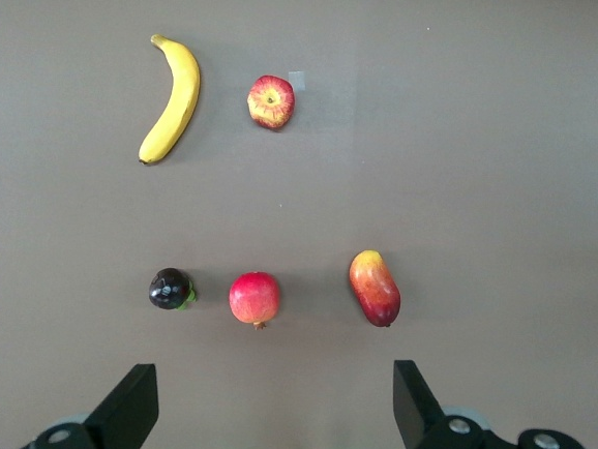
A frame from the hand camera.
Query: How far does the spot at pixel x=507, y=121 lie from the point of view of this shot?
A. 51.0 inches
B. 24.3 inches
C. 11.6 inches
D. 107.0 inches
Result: B
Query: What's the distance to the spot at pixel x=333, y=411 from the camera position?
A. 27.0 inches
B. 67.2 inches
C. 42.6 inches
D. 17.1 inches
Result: A
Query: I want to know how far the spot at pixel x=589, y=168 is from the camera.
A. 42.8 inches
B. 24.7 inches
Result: B
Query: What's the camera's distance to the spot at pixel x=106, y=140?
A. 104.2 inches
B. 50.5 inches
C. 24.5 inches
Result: C
